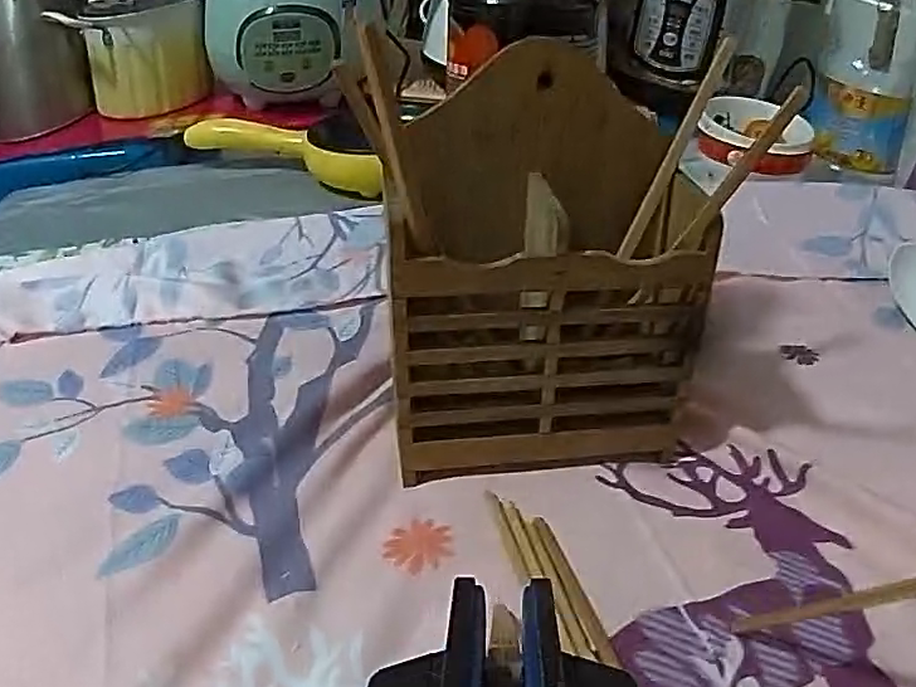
[request] Nudging the kettle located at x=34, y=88 so it sits nearer the image's vertical centre line means moving it which way, right or left?
[reply] Right.
[request] Which way should the kettle be pushed to move it toward the nearest side edge of the photo, right or left?
[reply] Left.
